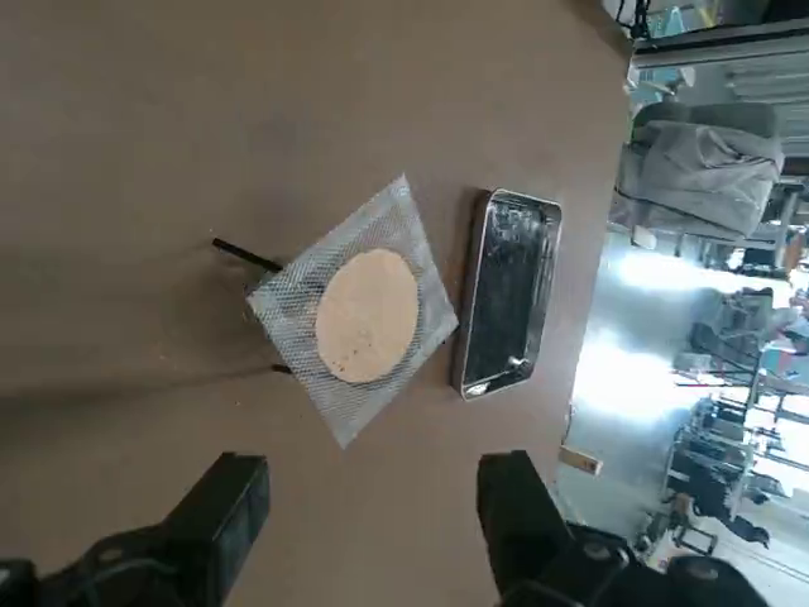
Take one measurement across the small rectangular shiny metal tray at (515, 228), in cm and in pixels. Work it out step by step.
Physical size ≈ 26.7 cm
Opposite edges: (492, 391), (521, 194)
Apparent size = sqrt((521 - 492)^2 + (391 - 194)^2) = 199 px
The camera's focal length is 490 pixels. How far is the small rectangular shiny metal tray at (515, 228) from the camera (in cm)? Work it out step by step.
Distance = focal length * physical size / apparent size = 490 * 26.7 / 199 = 65.7 cm
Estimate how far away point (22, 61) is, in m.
0.250
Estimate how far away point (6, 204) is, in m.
0.257
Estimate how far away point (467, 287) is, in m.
0.588
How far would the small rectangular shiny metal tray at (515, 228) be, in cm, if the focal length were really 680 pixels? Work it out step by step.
Distance = focal length * physical size / apparent size = 680 * 26.7 / 199 = 91.2 cm
